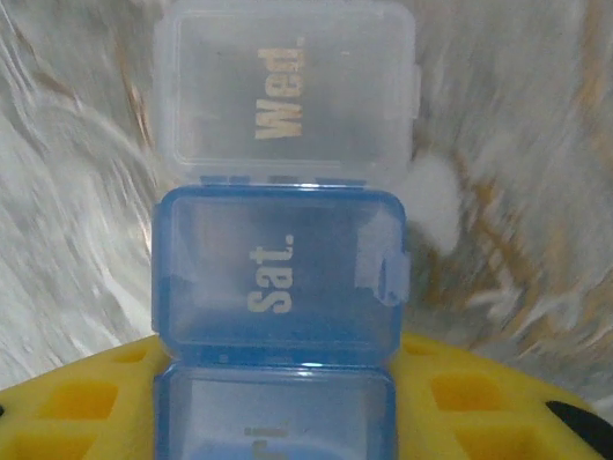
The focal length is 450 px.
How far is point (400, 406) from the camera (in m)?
0.07
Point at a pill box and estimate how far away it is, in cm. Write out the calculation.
Location: (278, 90)
Edges: (281, 182), (286, 0)
Size in pixels = sqrt((286 - 281)^2 + (182 - 0)^2) = 182 px
Actual size: about 2.9 cm
Depth = focal length * actual size / size in pixels = 450 * 2.9 / 182 = 7.2 cm
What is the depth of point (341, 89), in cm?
6.9
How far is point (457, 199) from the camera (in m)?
0.09
